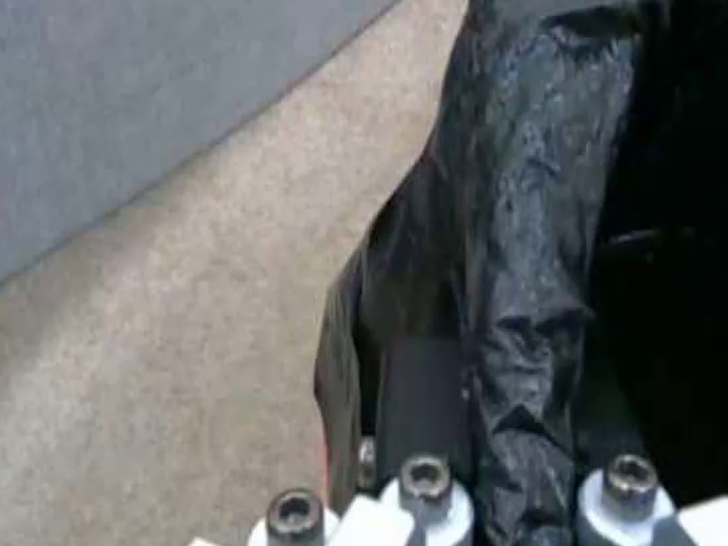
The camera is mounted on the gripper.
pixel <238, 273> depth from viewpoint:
52.6 centimeters
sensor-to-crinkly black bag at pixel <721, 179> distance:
16.9 centimeters
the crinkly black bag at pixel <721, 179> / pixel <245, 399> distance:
36.8 centimeters
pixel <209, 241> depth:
53.7 centimeters
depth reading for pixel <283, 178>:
57.7 centimeters
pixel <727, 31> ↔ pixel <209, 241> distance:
44.6 centimeters
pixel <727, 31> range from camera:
14.1 centimeters
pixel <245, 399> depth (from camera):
47.7 centimeters
